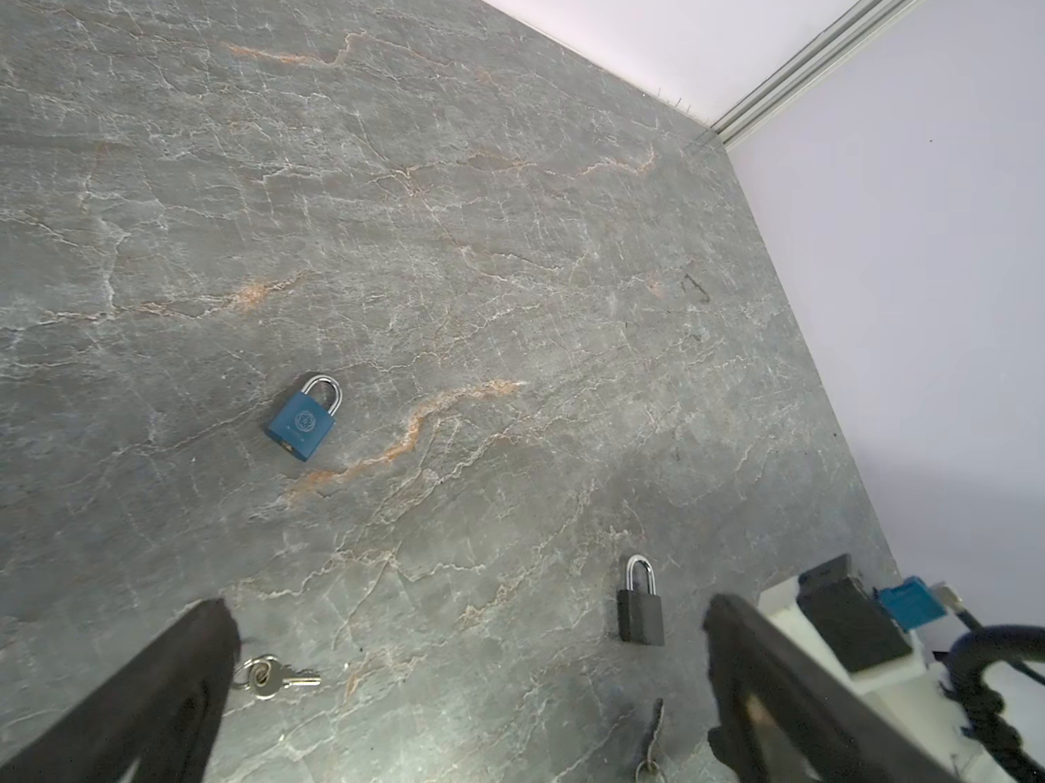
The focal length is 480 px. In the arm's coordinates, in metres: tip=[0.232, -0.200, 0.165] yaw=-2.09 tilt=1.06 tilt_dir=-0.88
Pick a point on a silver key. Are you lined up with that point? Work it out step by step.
Silver key: pixel (270, 676)
Where the gripper would land if lowered vertically: (269, 633)
Offset right in the picture ≈ 0.003 m
Offset up in the picture ≈ -0.016 m
Picture right, in the arm's axes = (cos(yaw), sin(yaw)) = (cos(-2.09), sin(-2.09)) = (-0.496, -0.868)
Picture up, in the arm's axes = (-sin(yaw), cos(yaw)) = (0.868, -0.496)
Move = offset right * picture right + offset up * picture up = 0.003 * (-0.496, -0.868) + (-0.016) * (0.868, -0.496) = (-0.015, 0.005) m
New position = tip + move = (0.232, -0.200) + (-0.015, 0.005) = (0.217, -0.195) m
Length of the move = sqrt((-0.015)^2 + 0.005^2) = 0.016 m
Lined up (within 0.02 m)? 0.016 < 0.02, so yes
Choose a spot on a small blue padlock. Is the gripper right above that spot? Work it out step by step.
Small blue padlock: pixel (303, 424)
Where the gripper would land if lowered vertically: (269, 633)
Offset right in the picture ≈ -0.001 m
Offset up in the picture ≈ 0.086 m
Picture right, in the arm's axes = (cos(yaw), sin(yaw)) = (cos(-2.09), sin(-2.09)) = (-0.496, -0.868)
Picture up, in the arm's axes = (-sin(yaw), cos(yaw)) = (0.868, -0.496)
Move = offset right * picture right + offset up * picture up = -0.001 * (-0.496, -0.868) + 0.086 * (0.868, -0.496) = (0.075, -0.042) m
New position = tip + move = (0.232, -0.200) + (0.075, -0.042) = (0.307, -0.242) m
Length of the move = sqrt(0.075^2 + (-0.042)^2) = 0.086 m
Lined up (within 0.02 m)? 0.086 >= 0.02, so no
